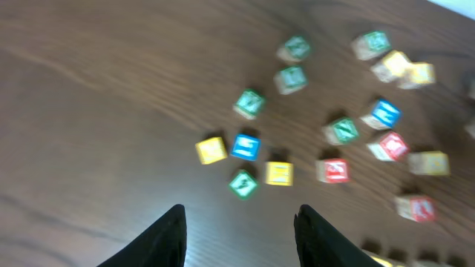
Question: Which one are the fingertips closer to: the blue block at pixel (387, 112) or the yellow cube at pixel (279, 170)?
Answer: yellow cube

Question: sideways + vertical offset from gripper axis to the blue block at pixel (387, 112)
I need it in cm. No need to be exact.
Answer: 21 right, 5 down

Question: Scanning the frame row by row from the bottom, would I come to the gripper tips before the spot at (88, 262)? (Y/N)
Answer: N

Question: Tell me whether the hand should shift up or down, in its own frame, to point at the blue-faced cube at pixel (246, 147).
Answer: down

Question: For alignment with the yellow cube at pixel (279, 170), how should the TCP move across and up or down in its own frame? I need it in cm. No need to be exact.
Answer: 5 right, 12 down

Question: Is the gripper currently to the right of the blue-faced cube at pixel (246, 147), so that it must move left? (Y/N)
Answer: N

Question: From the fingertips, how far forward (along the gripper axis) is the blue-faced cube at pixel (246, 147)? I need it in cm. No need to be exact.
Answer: 21

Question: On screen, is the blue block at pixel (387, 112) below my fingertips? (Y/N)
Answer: N

